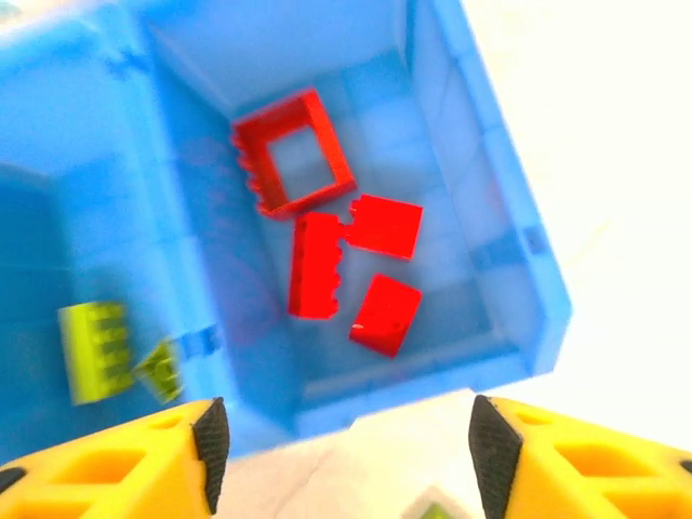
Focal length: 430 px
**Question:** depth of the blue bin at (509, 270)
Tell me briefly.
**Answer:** 198 millimeters from the camera.

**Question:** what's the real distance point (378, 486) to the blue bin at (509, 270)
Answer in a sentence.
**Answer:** They're about 173 millimeters apart.

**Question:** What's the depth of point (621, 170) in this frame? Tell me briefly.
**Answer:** Maybe 269 millimeters.

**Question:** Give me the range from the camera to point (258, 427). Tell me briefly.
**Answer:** About 201 millimeters.

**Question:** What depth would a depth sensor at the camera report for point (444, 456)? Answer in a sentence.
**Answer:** It's 274 millimeters away.

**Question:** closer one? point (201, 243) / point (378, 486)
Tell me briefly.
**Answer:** Going with point (201, 243).

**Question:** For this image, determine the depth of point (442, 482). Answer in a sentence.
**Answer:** Point (442, 482) sits about 273 millimeters away.

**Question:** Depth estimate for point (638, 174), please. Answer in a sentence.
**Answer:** Point (638, 174) sits about 268 millimeters away.

